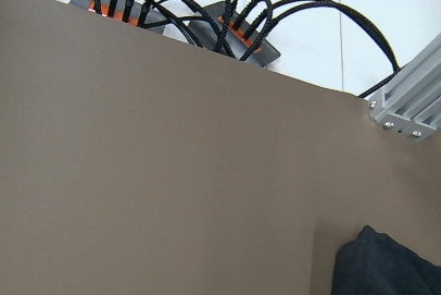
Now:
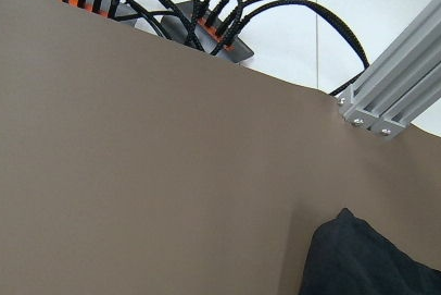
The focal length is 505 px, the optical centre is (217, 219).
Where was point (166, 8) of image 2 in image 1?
[194, 12]
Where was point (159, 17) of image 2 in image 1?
[187, 22]
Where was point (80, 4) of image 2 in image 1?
[111, 13]
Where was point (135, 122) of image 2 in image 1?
[171, 133]
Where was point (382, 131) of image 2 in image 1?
[413, 133]
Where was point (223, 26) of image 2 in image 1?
[250, 29]
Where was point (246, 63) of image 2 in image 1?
[273, 66]
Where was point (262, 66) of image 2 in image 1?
[288, 68]
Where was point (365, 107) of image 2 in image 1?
[396, 110]
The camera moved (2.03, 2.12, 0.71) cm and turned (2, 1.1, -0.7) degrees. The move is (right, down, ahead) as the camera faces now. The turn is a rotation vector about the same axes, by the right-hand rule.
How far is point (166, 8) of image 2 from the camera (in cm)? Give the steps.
In image 1: (194, 12)
Lens distortion: small
Corrected for the turn = (194, 12) rotated by (-2, -1.1, 0.7) degrees = (187, 32)
Disparity in y = 32 - 8 = 24 px
Pixels from centre = 32 - 219 = -187 px
Depth = (focal length · move down - pixels from centre · move ahead) / disparity = (505 · 2.12 - (-187) · 0.71) / 24 = (1070.6 - (-132.77)) / 24 = 1203.37 / 24 = 50.1 cm
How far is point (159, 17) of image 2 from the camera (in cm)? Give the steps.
In image 1: (187, 22)
Lens distortion: small
Corrected for the turn = (187, 22) rotated by (-2, -1.1, 0.7) degrees = (180, 41)
Disparity in y = 41 - 17 = 24 px
Pixels from centre = 41 - 219 = -178 px
Depth = (focal length · move down - pixels from centre · move ahead) / disparity = (505 · 2.12 - (-178) · 0.71) / 24 = (1070.6 - (-126.38)) / 24 = 1196.98 / 24 = 49.9 cm
